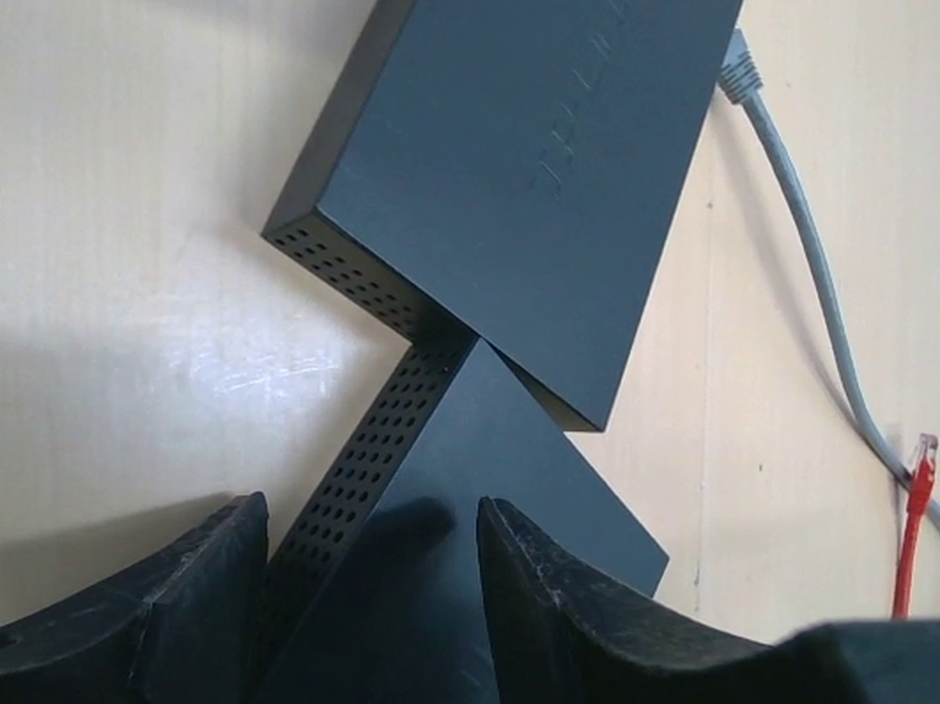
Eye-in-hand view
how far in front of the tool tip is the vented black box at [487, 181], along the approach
0.059 m
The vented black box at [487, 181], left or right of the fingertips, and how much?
right: 0.026 m
